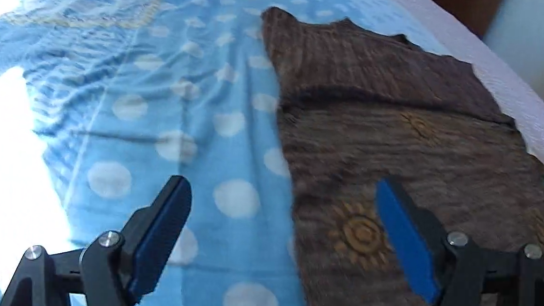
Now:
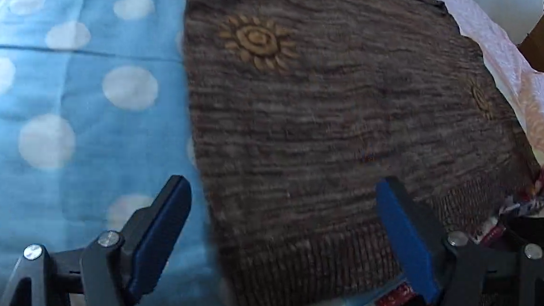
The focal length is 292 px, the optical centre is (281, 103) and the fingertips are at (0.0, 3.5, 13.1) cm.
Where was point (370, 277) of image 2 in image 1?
out of view
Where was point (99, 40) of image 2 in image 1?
[208, 249]
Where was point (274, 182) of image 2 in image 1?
out of view
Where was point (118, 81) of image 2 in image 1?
[239, 302]
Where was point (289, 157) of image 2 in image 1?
out of view
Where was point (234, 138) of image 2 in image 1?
out of view
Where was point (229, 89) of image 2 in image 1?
[341, 298]
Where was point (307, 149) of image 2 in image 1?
out of view
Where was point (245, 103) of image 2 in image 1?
out of view
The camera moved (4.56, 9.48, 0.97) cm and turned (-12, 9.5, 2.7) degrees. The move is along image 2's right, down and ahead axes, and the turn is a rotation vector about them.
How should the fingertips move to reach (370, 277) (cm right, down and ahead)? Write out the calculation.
Match in image 1: out of view, so can't triangulate
Depth by eye ~ 14.6 cm
Right of the camera ~ 5.3 cm
Down from the camera ~ 10.4 cm
Offset = (right, down, depth) - fingertips = (5.3, 10.4, 14.6) - (0.0, 3.5, 13.1) = (5.3, 6.9, 1.5) cm
Between the fingers? no
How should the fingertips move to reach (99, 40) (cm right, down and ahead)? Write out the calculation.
Match in image 1: (208, 249)
Lens distortion: too large to triangulate
Depth by eye ~ 14.9 cm
Right of the camera ~ -11.0 cm
Down from the camera ~ -3.9 cm
Offset = (right, down, depth) - fingertips = (-11.0, -3.9, 14.9) - (0.0, 3.5, 13.1) = (-11.0, -7.4, 1.8) cm
Between the fingers? no
